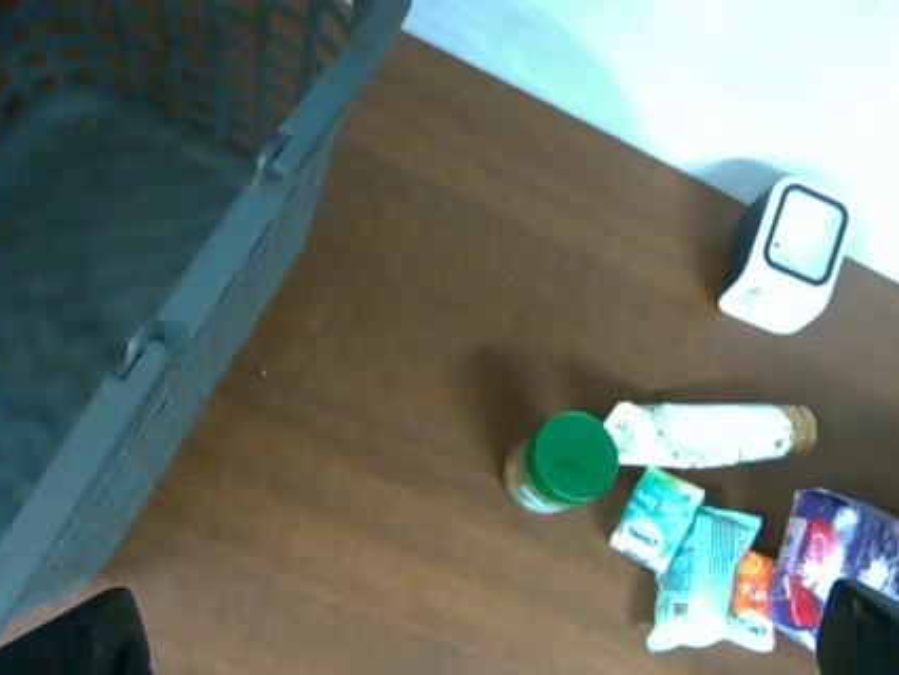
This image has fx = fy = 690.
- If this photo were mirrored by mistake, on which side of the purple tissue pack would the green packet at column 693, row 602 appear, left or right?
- Right
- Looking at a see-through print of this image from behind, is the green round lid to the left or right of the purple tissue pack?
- Right
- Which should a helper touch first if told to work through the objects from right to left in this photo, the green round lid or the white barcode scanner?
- The white barcode scanner
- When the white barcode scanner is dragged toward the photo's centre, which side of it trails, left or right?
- Right
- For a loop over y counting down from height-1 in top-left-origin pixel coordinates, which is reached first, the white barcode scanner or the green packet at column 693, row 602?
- The green packet
